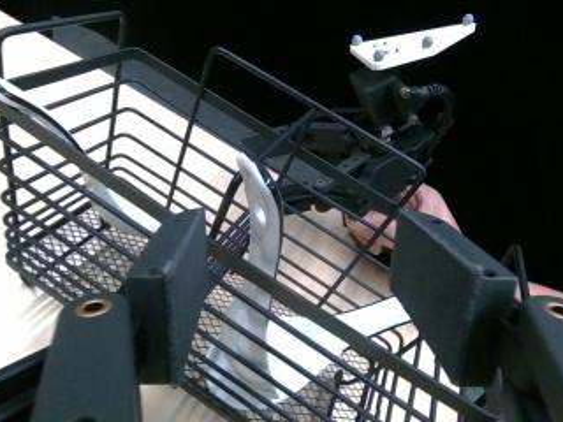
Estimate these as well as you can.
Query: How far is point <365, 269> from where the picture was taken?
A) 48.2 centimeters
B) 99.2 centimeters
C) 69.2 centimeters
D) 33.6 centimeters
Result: D) 33.6 centimeters
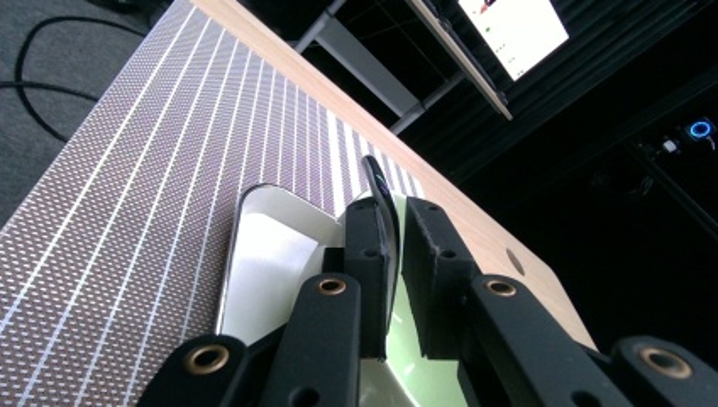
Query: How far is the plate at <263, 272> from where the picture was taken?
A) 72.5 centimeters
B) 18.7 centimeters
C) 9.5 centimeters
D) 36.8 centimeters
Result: B) 18.7 centimeters
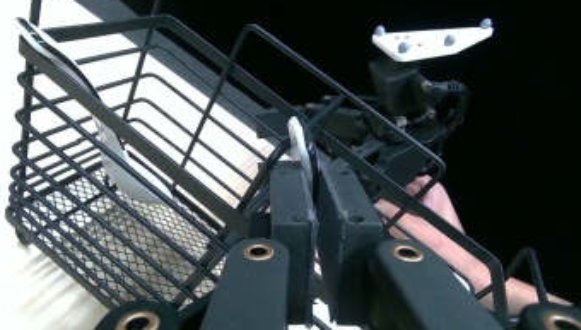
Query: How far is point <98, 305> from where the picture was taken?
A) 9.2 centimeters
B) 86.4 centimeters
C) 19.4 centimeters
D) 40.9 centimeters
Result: C) 19.4 centimeters
